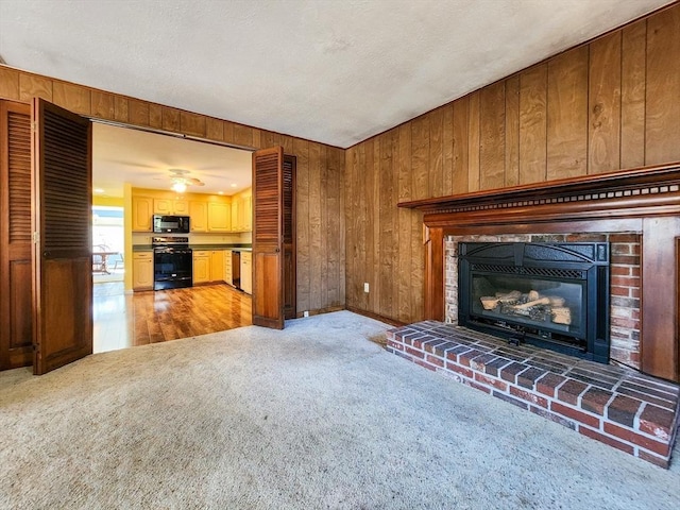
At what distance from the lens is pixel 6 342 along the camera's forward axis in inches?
92.8

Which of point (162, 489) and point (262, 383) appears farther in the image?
point (262, 383)

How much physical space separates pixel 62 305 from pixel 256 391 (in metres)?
1.81

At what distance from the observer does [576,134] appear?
2.07m

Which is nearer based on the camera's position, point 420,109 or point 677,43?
point 677,43

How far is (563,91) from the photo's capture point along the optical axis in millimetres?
2117

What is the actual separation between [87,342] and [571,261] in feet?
13.2

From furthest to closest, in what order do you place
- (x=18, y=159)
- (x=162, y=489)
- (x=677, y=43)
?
(x=18, y=159), (x=677, y=43), (x=162, y=489)

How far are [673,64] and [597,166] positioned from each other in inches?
24.3

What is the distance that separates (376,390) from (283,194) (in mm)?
2327

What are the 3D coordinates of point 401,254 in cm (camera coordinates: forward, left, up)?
(343, -72, 1)

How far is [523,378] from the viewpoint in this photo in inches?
69.0

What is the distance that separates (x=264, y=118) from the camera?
3.25m

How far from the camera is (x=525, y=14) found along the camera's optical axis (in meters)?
1.75

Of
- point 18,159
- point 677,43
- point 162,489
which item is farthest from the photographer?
point 18,159

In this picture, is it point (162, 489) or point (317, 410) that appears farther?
point (317, 410)

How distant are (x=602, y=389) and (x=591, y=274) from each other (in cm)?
77

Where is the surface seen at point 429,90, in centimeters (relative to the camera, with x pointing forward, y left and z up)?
(263, -81, 148)

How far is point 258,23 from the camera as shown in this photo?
1828 millimetres

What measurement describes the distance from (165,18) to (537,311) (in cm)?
328

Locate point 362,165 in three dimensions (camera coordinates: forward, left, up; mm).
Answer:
(3961, -311, 1222)

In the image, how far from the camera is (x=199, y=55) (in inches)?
84.4

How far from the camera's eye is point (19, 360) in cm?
240
